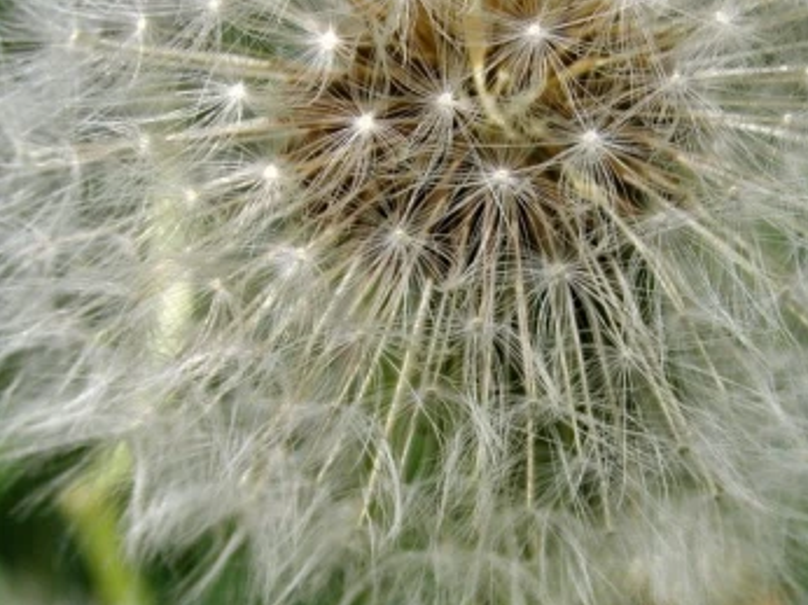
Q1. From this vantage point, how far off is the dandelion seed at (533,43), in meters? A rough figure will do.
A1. That's 0.14 meters.

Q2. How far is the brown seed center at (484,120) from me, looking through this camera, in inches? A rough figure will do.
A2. Roughly 6 inches.

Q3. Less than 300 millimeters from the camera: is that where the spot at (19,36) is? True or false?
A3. True

